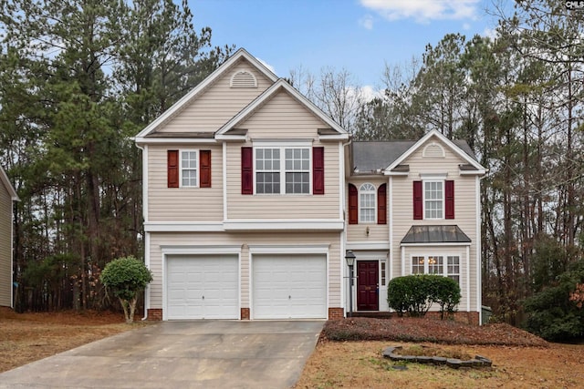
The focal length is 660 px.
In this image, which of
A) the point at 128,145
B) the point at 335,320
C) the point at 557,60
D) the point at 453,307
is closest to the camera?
the point at 557,60

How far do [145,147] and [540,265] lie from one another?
15.4 metres

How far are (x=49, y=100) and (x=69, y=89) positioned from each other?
1.76 meters

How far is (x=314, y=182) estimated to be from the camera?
20016 millimetres

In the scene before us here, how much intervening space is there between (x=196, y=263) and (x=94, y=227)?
7437 millimetres

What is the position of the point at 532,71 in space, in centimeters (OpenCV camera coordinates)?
(1001, -513, 2734)

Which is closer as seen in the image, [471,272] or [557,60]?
[557,60]

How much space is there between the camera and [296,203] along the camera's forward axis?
20.0m

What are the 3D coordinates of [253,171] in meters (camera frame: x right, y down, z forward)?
(-1.18, -0.70, 20.02)

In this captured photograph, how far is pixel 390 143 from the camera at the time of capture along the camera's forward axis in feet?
86.1

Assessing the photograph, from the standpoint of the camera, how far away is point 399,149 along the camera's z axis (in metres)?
25.9

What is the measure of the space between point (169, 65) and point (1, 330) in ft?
50.1

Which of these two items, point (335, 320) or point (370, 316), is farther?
point (370, 316)

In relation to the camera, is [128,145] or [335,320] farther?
[128,145]

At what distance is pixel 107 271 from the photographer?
19.3 meters

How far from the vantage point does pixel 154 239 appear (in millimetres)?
20500

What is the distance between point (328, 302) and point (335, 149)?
4725mm

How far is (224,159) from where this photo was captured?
65.8ft

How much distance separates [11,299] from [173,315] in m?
9.71

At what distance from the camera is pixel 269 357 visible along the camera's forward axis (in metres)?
13.1

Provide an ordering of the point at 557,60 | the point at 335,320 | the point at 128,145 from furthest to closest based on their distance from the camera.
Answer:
the point at 128,145, the point at 335,320, the point at 557,60

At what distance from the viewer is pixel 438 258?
76.2 ft

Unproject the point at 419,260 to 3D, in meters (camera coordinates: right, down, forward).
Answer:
(4.55, 2.35, 23.45)
